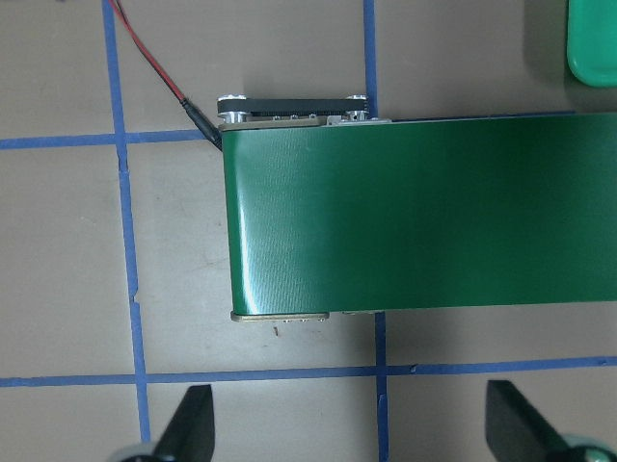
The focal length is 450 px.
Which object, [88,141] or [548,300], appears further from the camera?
[88,141]

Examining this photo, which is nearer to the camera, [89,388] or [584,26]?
[584,26]

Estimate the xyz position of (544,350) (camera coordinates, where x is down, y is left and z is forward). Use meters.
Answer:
(0.116, -0.227, 0.436)

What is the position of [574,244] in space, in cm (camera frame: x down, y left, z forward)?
(1.0, -20.8, 35.3)

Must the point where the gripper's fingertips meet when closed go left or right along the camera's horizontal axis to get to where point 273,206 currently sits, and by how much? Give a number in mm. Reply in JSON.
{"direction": "left", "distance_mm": 42}

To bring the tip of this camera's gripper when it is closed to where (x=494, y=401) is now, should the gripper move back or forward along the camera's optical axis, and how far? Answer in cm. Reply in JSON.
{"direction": "back", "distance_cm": 2.2}

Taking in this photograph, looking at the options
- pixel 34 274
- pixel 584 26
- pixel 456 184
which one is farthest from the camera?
pixel 34 274

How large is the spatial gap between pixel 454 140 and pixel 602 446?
35.3 centimetres

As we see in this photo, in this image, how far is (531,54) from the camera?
15.98 inches

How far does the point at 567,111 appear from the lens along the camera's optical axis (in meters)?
0.41

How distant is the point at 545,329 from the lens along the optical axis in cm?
43.3

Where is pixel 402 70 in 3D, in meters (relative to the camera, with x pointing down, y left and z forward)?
(-0.149, -0.084, 0.410)

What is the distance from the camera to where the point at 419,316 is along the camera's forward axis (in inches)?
17.12

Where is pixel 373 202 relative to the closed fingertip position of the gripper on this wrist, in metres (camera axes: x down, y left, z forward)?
(-0.081, -0.037, 0.192)

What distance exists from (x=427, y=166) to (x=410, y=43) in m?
0.13

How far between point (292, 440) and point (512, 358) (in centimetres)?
23.3

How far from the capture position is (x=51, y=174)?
42.7cm

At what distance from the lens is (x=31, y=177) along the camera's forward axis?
1.403ft

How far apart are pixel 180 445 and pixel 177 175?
1.129 feet

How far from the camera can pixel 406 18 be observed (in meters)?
0.41

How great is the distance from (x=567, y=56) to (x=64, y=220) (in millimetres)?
495

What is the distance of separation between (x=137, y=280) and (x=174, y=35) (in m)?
0.23

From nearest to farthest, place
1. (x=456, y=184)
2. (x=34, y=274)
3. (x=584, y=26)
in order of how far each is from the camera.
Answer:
(x=456, y=184)
(x=584, y=26)
(x=34, y=274)

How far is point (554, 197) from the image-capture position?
1.148 feet

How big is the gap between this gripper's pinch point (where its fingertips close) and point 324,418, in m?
0.32

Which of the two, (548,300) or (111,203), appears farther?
(111,203)

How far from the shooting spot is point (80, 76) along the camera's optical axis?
0.42 meters
